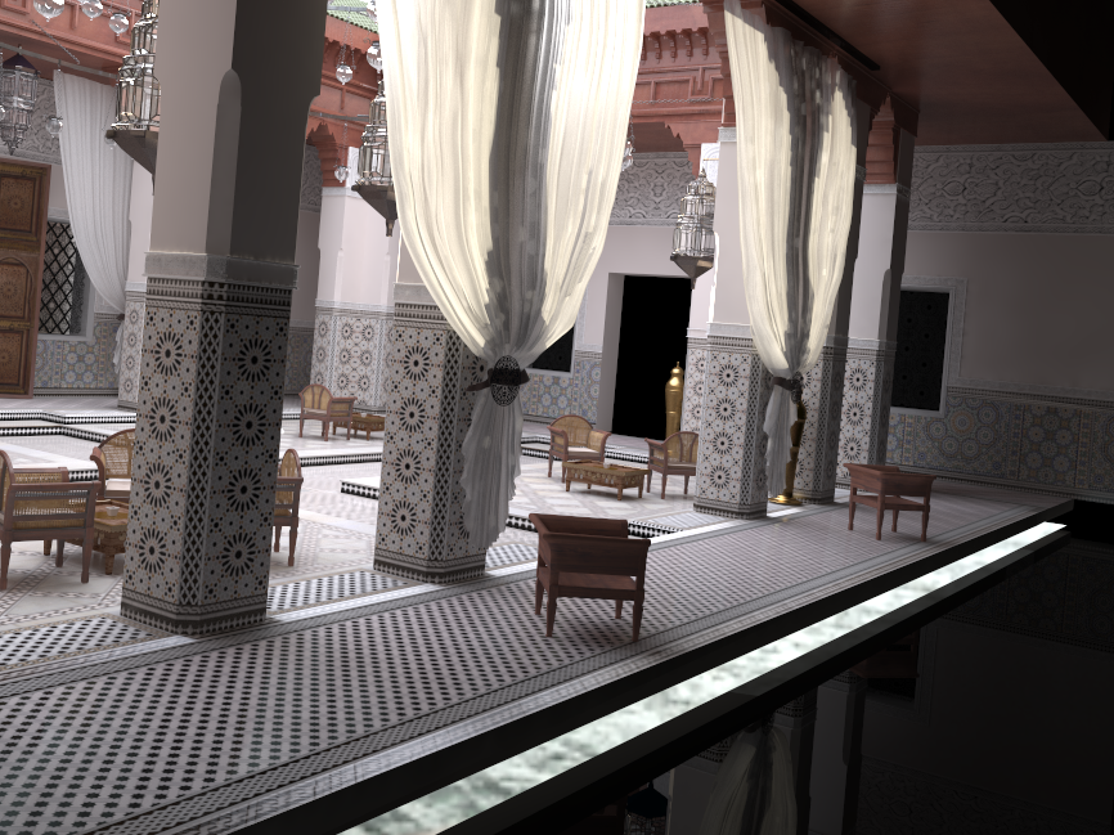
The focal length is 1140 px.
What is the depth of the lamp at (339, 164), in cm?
632.9
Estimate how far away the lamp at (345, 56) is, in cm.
542.9
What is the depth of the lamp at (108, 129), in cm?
570.1
